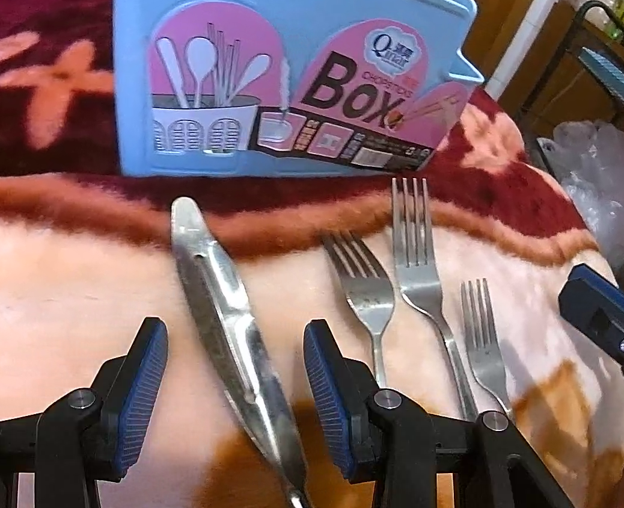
Question: I'd like to know the distance between the spot at pixel (88, 445) and the spot at pixel (200, 441). [centimeters] Don't use digits.
Answer: Five centimetres

Question: How far away from the viewer does the spot at pixel (189, 110) sit? [centimeters] Don't use digits.
Answer: Thirteen centimetres

Question: Estimate the distance from the camera to the spot at pixel (218, 246). [centimeters] Don't use digits.
Answer: Fourteen centimetres

Question: what's the real distance the spot at pixel (431, 3) to the spot at pixel (189, 110)
[centimeters] Don't use digits.
Answer: Eleven centimetres

Question: What distance separates the spot at pixel (200, 441) from the camera? [centimeters] Don't use digits.
Answer: Ten centimetres

Question: camera to the spot at pixel (497, 310) distance pls
[centimeters] Don't use digits.
Answer: Eighteen centimetres

Question: Check the photo: how much farther is the spot at pixel (431, 3) than the spot at pixel (88, 445)? [centimeters] Don't use digits.
Answer: Six centimetres

Question: Determine the distance from the spot at pixel (218, 246) to the spot at pixel (375, 80). [centimeters] Don't use digits.
Answer: Ten centimetres

